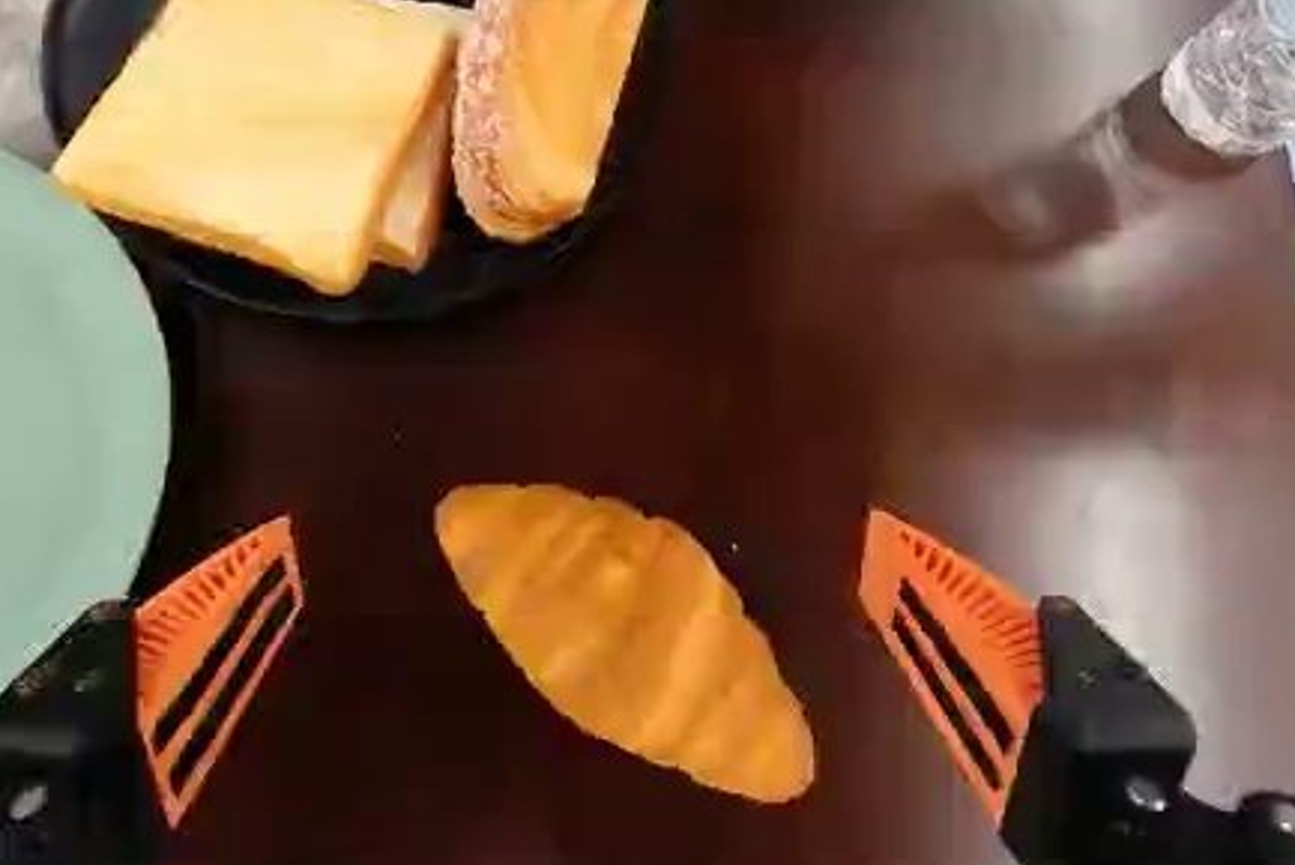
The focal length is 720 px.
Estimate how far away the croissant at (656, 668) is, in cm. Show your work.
True size ≈ 11.7 cm
Opposite edges: (522, 489), (753, 797)
Size in pixels = √((753 − 522)² + (797 − 489)²) = 385 px
Depth = focal length × true size / size in pixels = 720 × 11.7 / 385 = 21.9 cm
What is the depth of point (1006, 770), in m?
0.121
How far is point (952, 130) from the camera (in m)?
0.318
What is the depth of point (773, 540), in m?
0.265
